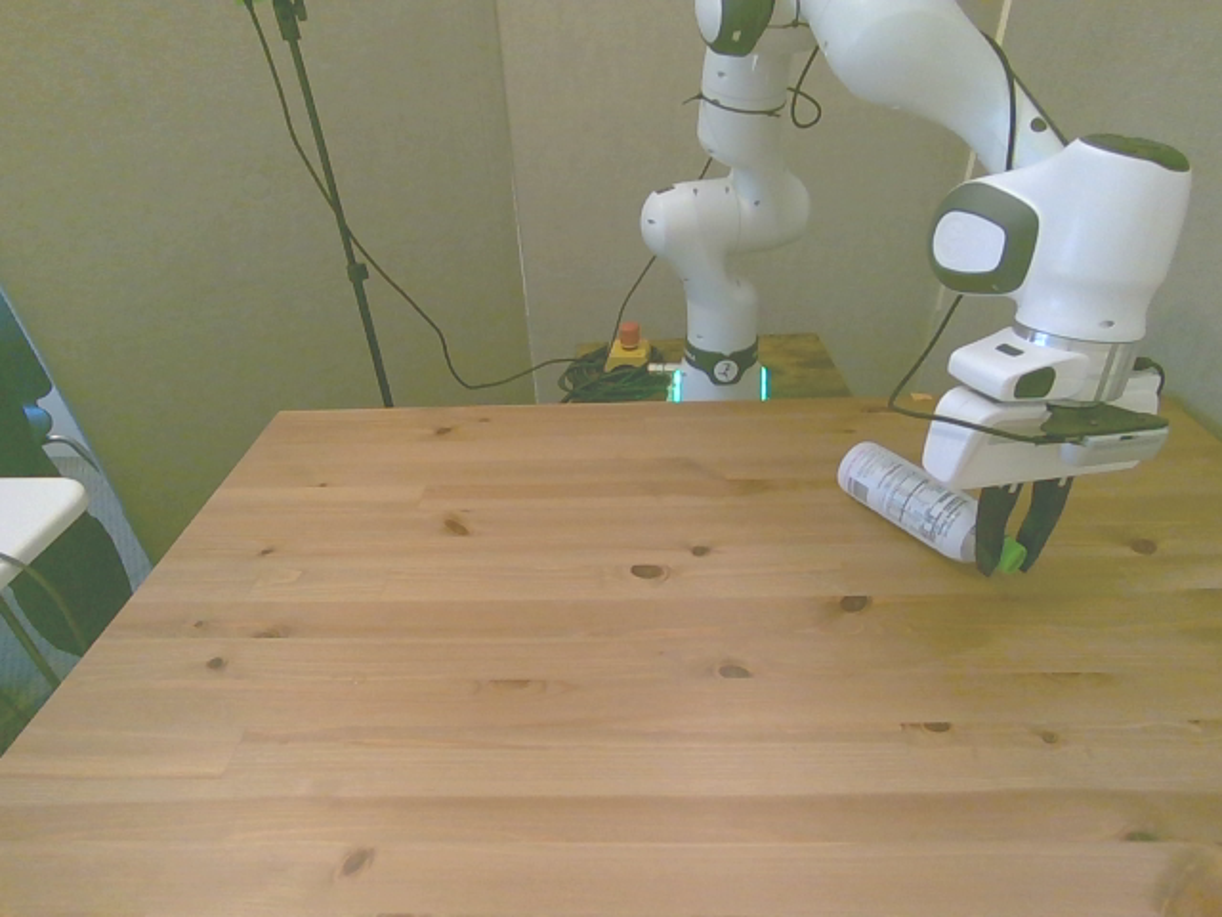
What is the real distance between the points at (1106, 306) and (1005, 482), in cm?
15.1
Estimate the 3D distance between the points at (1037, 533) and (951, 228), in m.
0.267
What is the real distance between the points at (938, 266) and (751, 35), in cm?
34.6
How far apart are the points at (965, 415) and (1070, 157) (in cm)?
18.9
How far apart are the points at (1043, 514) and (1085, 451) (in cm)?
6.2
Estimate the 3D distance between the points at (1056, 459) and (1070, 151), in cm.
22.9
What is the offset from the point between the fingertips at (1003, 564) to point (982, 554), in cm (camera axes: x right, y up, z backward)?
-2.3, 0.9, 0.8
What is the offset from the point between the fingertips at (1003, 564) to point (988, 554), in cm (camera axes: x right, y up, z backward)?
-2.2, 1.0, 1.6
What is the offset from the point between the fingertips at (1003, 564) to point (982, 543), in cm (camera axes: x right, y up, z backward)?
-2.4, 2.0, 1.2
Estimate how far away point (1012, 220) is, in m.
0.544
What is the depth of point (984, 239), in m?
0.564
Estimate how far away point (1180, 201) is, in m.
0.489
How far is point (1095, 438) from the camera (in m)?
0.593
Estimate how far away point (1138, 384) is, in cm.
58.9
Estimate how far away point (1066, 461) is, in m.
0.596
